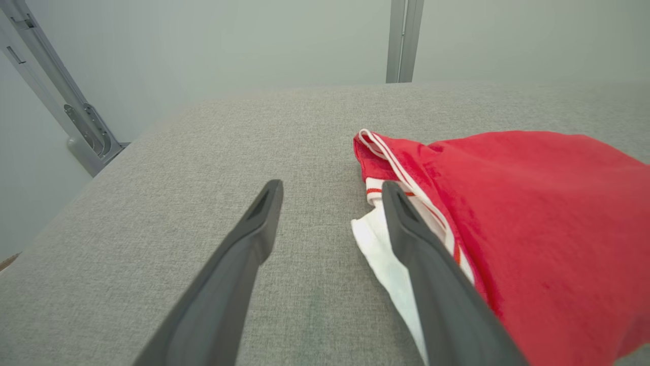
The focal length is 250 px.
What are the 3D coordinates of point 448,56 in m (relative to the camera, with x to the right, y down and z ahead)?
(0.326, -0.312, 0.641)

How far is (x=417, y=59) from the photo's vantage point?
65.5cm

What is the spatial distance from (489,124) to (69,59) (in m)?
1.077

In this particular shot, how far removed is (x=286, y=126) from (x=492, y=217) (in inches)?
8.97

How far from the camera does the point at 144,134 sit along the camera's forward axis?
35.8 cm

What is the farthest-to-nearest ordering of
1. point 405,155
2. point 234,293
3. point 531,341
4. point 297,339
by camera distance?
point 405,155 > point 297,339 > point 531,341 > point 234,293

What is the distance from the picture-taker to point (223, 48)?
663mm

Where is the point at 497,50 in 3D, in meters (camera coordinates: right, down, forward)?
(0.447, -0.322, 0.621)

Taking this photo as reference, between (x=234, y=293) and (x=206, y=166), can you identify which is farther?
(x=206, y=166)

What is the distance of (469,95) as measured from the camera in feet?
1.070

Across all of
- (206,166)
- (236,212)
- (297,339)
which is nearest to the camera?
(297,339)

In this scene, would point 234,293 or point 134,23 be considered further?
point 134,23

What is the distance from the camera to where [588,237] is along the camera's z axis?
0.411 ft

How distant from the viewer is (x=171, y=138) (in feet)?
1.042

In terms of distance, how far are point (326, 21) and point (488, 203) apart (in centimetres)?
61.7

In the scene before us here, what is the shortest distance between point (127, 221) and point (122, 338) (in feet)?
0.334

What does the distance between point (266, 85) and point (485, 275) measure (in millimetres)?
720

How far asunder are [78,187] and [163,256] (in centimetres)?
65.3

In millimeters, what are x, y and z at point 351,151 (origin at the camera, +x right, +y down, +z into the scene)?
(28, -24, 249)

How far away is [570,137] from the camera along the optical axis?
19.1 cm

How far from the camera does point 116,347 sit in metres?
0.140

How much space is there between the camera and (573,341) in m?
0.105

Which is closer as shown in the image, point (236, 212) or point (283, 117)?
point (236, 212)
